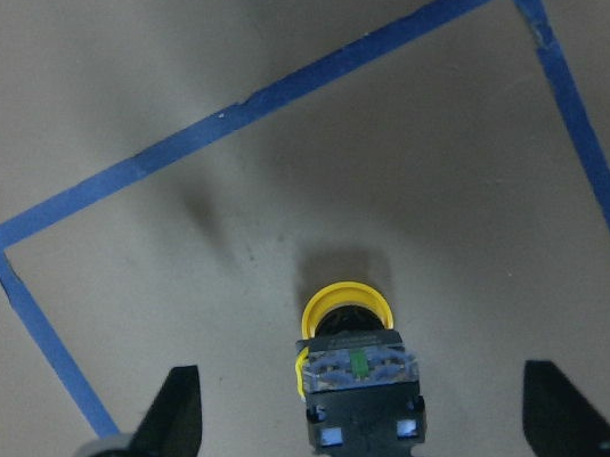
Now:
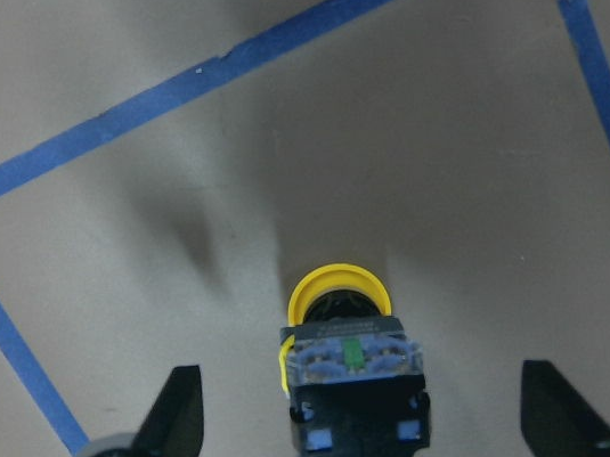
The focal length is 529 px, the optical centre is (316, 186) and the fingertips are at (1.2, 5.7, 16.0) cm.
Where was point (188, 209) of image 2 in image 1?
[212, 234]
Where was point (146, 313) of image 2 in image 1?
[176, 327]
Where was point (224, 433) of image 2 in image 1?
[245, 433]
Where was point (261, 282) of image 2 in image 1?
[278, 298]
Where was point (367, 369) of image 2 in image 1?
[371, 377]
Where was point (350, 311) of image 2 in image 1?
[356, 325]
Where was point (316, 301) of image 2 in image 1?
[326, 315]
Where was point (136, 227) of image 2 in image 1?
[166, 251]
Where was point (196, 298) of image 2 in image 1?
[220, 312]
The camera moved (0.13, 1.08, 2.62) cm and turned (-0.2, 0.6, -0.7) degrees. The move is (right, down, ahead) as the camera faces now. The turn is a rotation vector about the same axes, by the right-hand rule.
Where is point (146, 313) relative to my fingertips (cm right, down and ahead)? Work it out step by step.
Same point in image 1: (176, 327)
Lens distortion: small
Corrected for the turn = (176, 327) rotated by (0.2, -0.6, 0.7) degrees = (168, 324)
Parallax in x = 168 - 146 = 22 px
Pixels from centre = 168 - 316 = -148 px
Depth = (focal length * move right - pixels from centre * move ahead) / parallax = (529 * 0.13 - (-148) * 2.62) / 22 = (68.77 - (-387.76)) / 22 = 456.53 / 22 = 20.8 cm
Right of the camera = (x - centre x) * depth / focal length = (146 - 316) * 20.8 / 529 = -6.7 cm
Down from the camera = (y - centre y) * depth / focal length = (313 - 186) * 20.8 / 529 = 5.0 cm
From the fingertips = (right, down, depth) - fingertips = (-6.7, 5.0, 20.8) - (1.2, 5.7, 16.0) = (-7.9, -0.7, 4.8) cm
Would closing now pinch that exact spot? no
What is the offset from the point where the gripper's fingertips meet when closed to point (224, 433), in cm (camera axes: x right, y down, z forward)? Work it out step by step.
Same point in image 1: (245, 433)
Lens distortion: small, but the point shifts too little to triangulate reliably
Estimated depth: about 21.2 cm
Right of the camera = (x - centre x) * depth / focal length = (224 - 316) * 21.2 / 529 = -3.7 cm
Down from the camera = (y - centre y) * depth / focal length = (433 - 186) * 21.2 / 529 = 9.9 cm
From the fingertips = (right, down, depth) - fingertips = (-3.7, 9.9, 21.2) - (1.2, 5.7, 16.0) = (-4.9, 4.2, 5.2) cm
Would closing now pinch that exact spot? no
